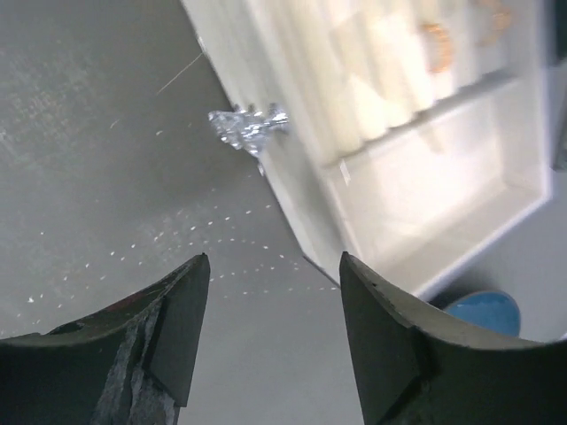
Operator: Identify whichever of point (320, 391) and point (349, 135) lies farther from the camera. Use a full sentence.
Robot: Seen from the camera, of point (320, 391) and point (349, 135) the further one is point (320, 391).
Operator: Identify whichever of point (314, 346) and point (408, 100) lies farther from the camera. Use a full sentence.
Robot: Seen from the camera, of point (314, 346) and point (408, 100) the further one is point (314, 346).
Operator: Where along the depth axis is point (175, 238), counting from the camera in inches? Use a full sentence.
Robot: Point (175, 238) lies at roughly 9.0in from the camera.
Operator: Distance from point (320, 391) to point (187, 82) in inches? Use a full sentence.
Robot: Point (320, 391) lies at a distance from point (187, 82) of about 11.3in.
